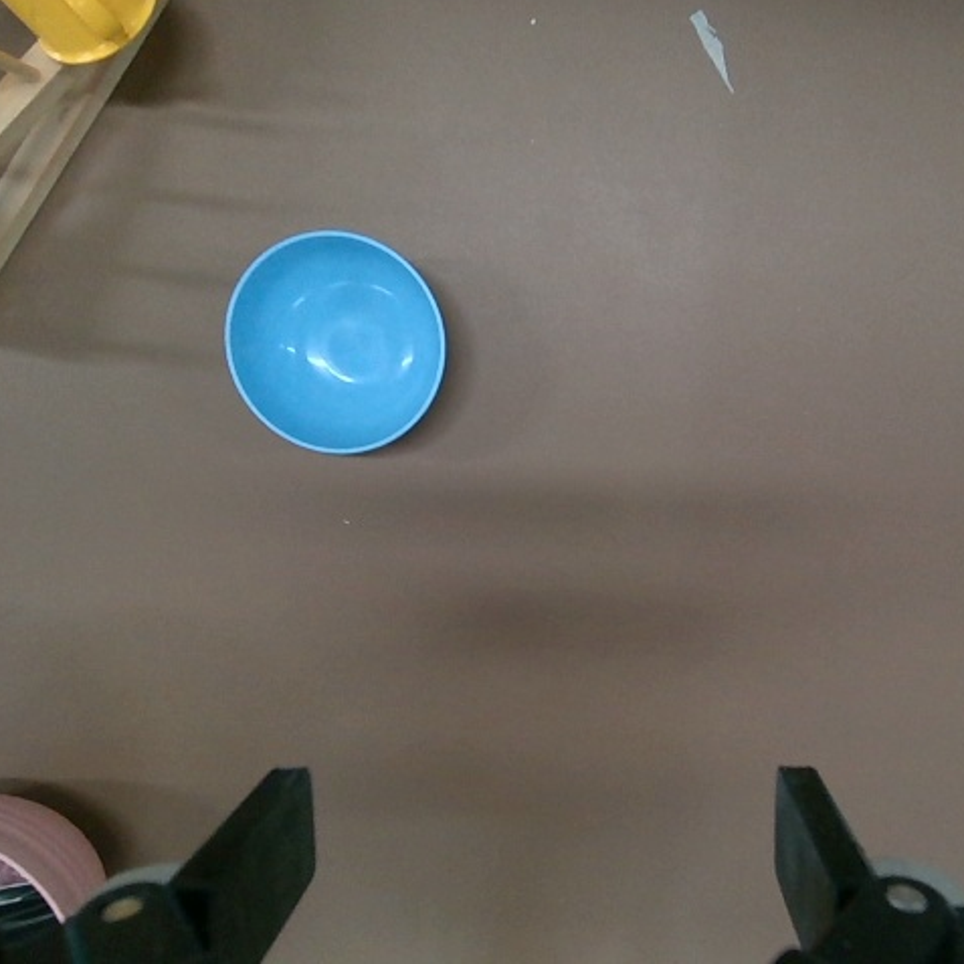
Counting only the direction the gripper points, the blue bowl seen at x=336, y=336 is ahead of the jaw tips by 14 inches.
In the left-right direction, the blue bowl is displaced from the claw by 6 inches left.
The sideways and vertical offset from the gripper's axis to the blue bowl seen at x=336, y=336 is 6 inches left and 5 inches up.
